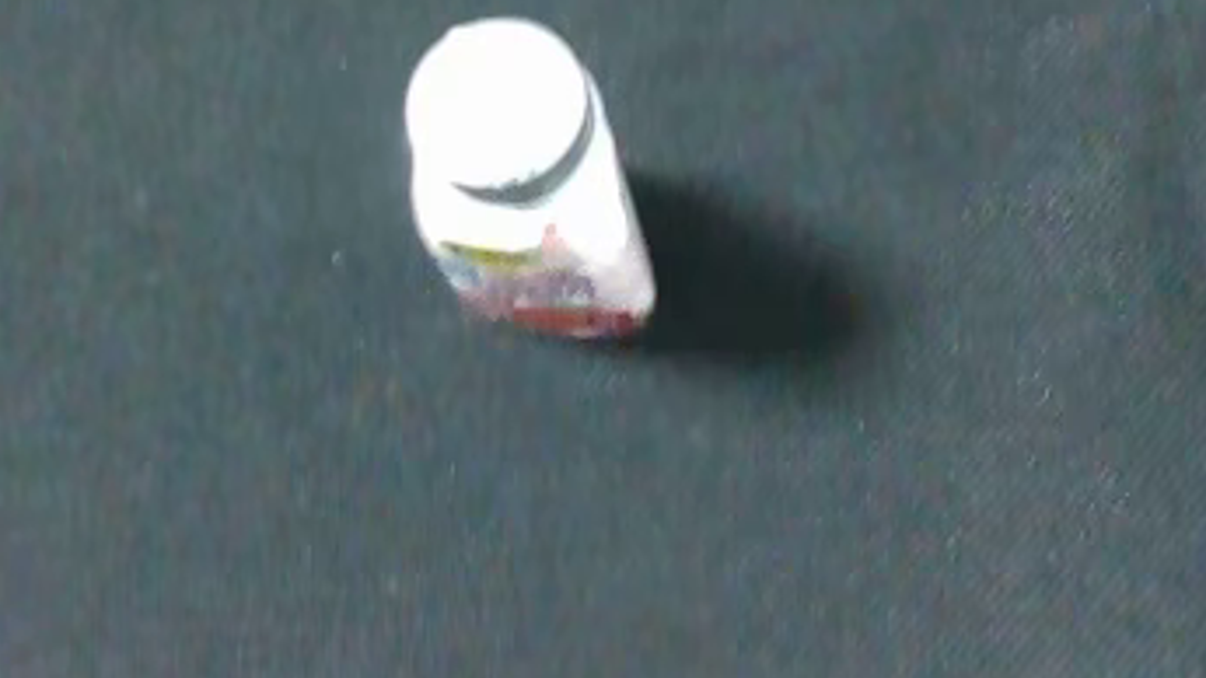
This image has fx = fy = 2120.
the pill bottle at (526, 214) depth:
37 centimetres.
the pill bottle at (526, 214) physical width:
4 centimetres.
